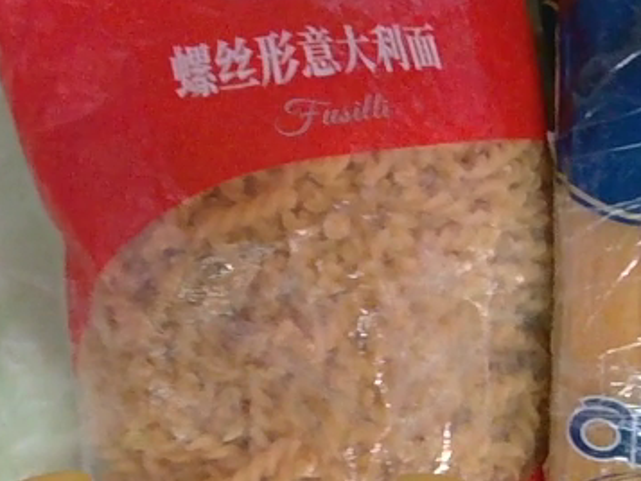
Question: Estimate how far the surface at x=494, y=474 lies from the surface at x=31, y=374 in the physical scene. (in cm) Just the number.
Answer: 14.3

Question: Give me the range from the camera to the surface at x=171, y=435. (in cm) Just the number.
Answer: 17.8

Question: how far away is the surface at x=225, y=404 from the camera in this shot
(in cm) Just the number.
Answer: 18.0

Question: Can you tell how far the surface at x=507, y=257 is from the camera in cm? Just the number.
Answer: 20.7

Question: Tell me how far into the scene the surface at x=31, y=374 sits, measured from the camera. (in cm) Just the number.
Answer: 21.9

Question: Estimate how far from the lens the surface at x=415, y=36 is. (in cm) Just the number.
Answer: 19.8

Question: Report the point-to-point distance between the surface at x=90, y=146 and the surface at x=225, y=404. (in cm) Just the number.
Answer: 7.5

